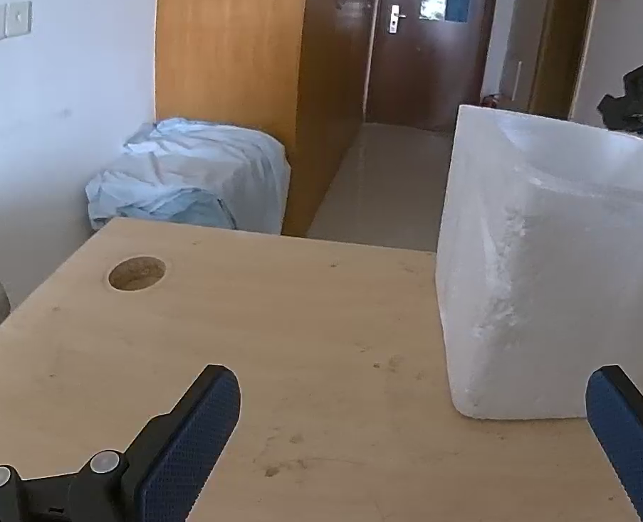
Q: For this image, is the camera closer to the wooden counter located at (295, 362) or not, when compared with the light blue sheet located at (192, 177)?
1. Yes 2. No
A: 1
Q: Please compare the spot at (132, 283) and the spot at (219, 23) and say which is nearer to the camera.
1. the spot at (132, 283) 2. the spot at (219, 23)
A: 1
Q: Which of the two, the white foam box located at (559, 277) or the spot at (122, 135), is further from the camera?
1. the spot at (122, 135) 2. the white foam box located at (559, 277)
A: 1
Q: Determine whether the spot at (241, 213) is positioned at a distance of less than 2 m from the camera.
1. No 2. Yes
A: 2
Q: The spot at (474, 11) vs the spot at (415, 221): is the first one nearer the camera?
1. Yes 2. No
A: 2
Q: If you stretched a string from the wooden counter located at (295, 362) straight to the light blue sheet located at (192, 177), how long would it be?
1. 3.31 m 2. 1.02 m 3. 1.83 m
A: 2
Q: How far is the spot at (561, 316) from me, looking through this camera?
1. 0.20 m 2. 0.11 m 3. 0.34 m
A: 1
